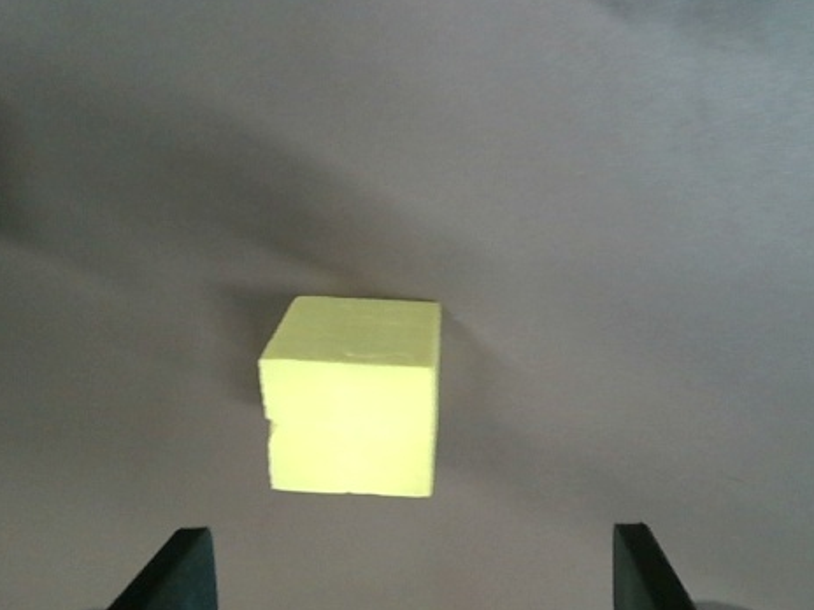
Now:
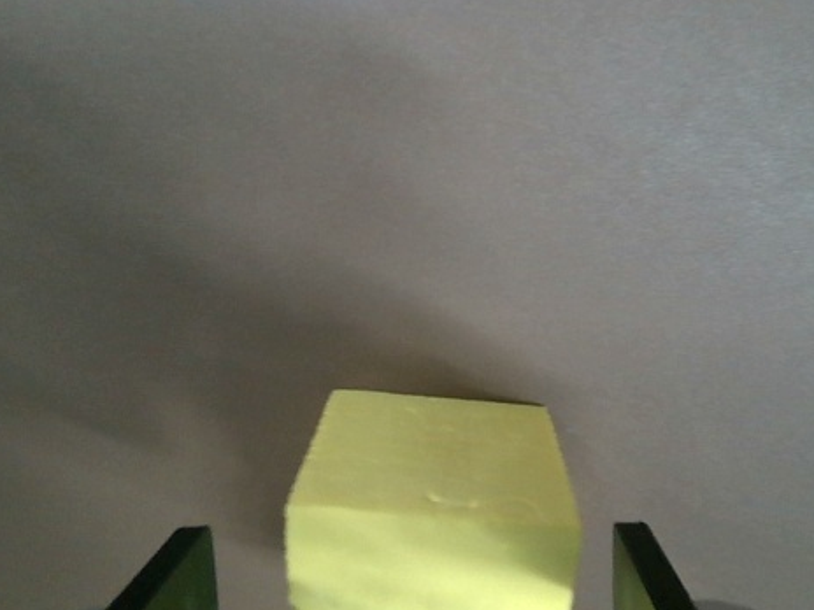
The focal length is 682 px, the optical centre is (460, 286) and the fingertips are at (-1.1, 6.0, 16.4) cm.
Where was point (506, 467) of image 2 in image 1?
[397, 336]
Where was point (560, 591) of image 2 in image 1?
[425, 407]
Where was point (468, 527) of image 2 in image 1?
[367, 370]
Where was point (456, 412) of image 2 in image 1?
[376, 307]
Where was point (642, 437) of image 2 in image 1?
[507, 322]
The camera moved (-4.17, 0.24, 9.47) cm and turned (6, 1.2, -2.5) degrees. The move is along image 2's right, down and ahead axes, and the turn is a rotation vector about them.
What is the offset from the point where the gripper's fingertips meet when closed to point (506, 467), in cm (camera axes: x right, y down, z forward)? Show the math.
In image 1: (397, 336)
Lens distortion: small
Corrected for the turn = (397, 336) rotated by (-6, -1.2, 2.5) degrees = (378, 406)
Shift in x = 378 - 506 = -128 px
Pixels from centre = 378 - 460 = -82 px
Depth = (focal length · move right - pixels from centre · move ahead) / shift = (682 · (-4.17) - (-82) · 9.47) / (-128) = (-2843.94 - (-776.54)) / (-128) = -2067.4 / (-128) = 16.2 cm
Right of the camera = (x - centre x) · depth / focal length = (506 - 460) · 16.2 / 682 = 1.1 cm
Down from the camera = (y - centre y) · depth / focal length = (467 - 286) · 16.2 / 682 = 4.3 cm
Offset = (right, down, depth) - fingertips = (1.1, 4.3, 16.2) - (-1.1, 6.0, 16.4) = (2.2, -1.7, -0.2) cm
Between the fingers? maybe
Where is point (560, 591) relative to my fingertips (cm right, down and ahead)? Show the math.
In image 1: (425, 407)
Lens distortion: small
Corrected for the turn = (425, 407) rotated by (-6, -1.2, 2.5) degrees = (403, 481)
Shift in x = 403 - 560 = -157 px
Pixels from centre = 403 - 460 = -57 px
Depth = (focal length · move right - pixels from centre · move ahead) / shift = (682 · (-4.17) - (-57) · 9.47) / (-157) = (-2843.94 - (-539.79)) / (-157) = -2304.15 / (-157) = 14.7 cm
Right of the camera = (x - centre x) · depth / focal length = (560 - 460) · 14.7 / 682 = 2.2 cm
Down from the camera = (y - centre y) · depth / focal length = (591 - 286) · 14.7 / 682 = 6.6 cm
Offset = (right, down, depth) - fingertips = (2.2, 6.6, 14.7) - (-1.1, 6.0, 16.4) = (3.3, 0.6, -1.7) cm
Between the fingers? maybe
